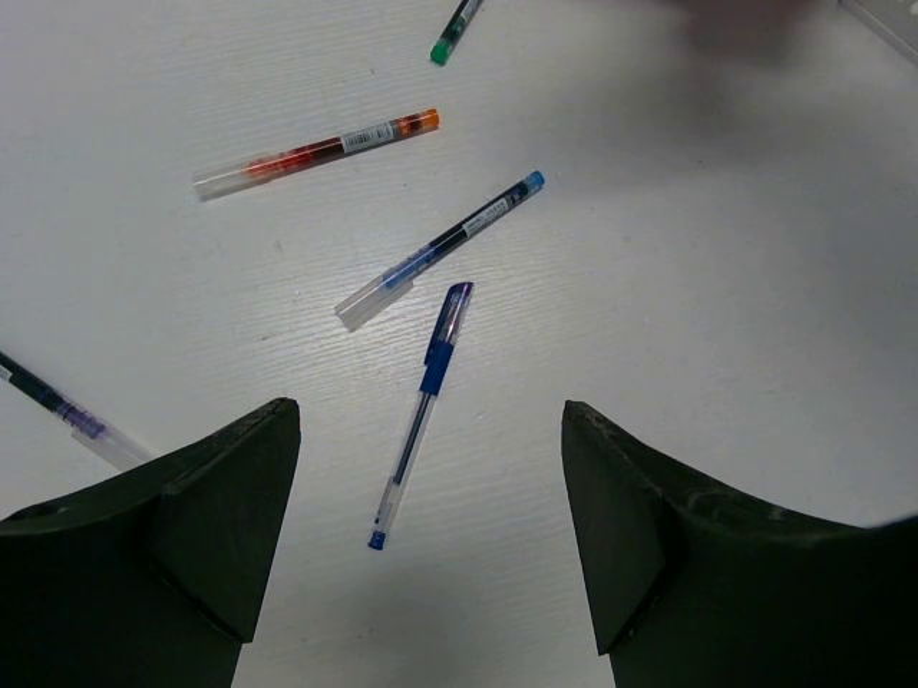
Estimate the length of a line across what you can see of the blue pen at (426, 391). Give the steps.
Real span ≈ 14.8 cm
Edges: (374, 548), (463, 282)
Span in pixels = √((463 − 374)² + (548 − 282)²) = 280 px
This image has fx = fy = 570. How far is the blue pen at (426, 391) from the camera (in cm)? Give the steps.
Depth = focal length × real span ÷ span in pixels = 570 × 14.8 ÷ 280 = 30.1 cm
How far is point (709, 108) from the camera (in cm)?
34.9
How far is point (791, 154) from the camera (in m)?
0.350
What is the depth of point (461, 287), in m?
0.311
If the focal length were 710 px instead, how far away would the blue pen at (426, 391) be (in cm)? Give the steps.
Depth = focal length × real span ÷ span in pixels = 710 × 14.8 ÷ 280 = 37.5 cm
